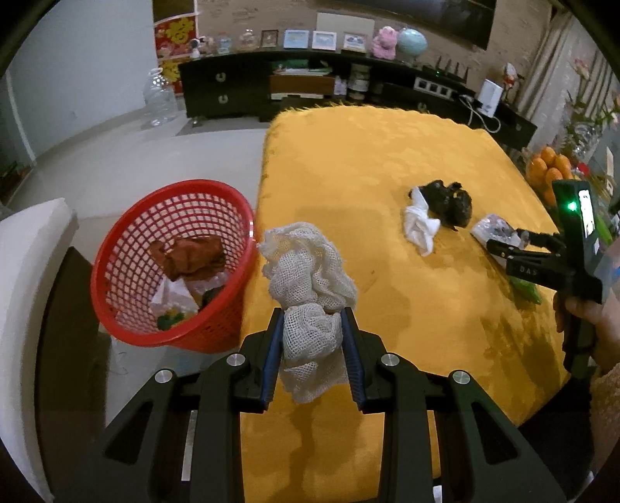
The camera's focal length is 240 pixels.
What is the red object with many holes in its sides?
It is a plastic basket.
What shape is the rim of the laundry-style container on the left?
Its rim is round.
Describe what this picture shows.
A gripper holds a knotted white mesh bag over a yellow-covered table in a living room, with crumpled bags on the table, a red basket beside it and another handheld gripper at the right.
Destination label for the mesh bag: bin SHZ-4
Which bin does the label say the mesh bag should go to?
Bin SHZ-4
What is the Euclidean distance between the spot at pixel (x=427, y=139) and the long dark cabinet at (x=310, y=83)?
I'd say 98.1 cm.
